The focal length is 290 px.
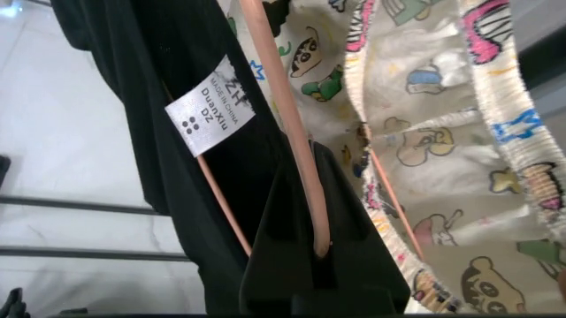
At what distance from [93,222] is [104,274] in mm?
171

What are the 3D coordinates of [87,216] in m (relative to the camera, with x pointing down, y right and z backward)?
(0.188, -0.633, -0.924)

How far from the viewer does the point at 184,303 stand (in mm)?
942

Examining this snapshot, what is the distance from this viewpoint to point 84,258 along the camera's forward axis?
885 millimetres

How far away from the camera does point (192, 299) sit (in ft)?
3.117

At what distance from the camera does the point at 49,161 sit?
0.939m

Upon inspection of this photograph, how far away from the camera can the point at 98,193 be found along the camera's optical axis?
3.146 ft

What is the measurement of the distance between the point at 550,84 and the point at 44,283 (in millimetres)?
1957

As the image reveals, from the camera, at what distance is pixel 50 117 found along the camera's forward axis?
0.980 m

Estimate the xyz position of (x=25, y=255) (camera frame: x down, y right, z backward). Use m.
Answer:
(0.287, -0.760, -0.838)

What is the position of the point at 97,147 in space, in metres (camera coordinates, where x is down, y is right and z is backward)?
(-0.040, -0.647, -1.002)

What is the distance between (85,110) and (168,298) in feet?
2.369

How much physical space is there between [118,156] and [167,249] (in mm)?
373

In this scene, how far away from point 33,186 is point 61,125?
22.2 cm

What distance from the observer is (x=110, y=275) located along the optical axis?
89.7 cm

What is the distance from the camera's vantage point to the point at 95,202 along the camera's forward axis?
37.23 inches

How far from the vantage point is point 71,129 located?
0.990m

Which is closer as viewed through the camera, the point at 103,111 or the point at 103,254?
the point at 103,254

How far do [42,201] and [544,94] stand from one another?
1929 mm
